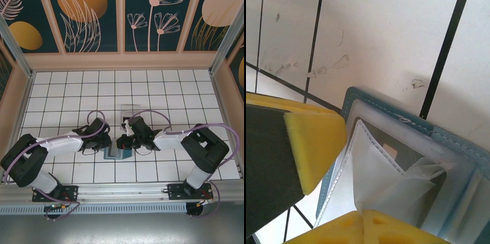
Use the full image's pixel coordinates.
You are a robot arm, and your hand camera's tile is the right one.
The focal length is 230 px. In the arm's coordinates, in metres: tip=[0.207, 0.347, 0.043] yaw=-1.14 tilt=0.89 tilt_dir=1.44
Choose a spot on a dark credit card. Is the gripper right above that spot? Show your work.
Dark credit card: pixel (401, 155)
Spot straight below the gripper: (388, 212)
Gap right in the picture ≈ 0.000 m
Gap up in the picture ≈ 0.025 m
Picture right, in the arm's axes = (cos(yaw), sin(yaw)) = (cos(-1.14), sin(-1.14)) = (0.418, -0.909)
Picture up, in the arm's axes = (-sin(yaw), cos(yaw)) = (0.909, 0.418)
Move = gap right * picture right + gap up * picture up = 0.000 * (0.418, -0.909) + 0.025 * (0.909, 0.418) = (0.023, 0.010) m
New position = tip + move = (0.207, 0.347) + (0.023, 0.010) = (0.230, 0.357) m
Length of the move = sqrt(0.023^2 + 0.010^2) = 0.025 m
Lined up (within 0.02 m)? 0.025 >= 0.02, so no
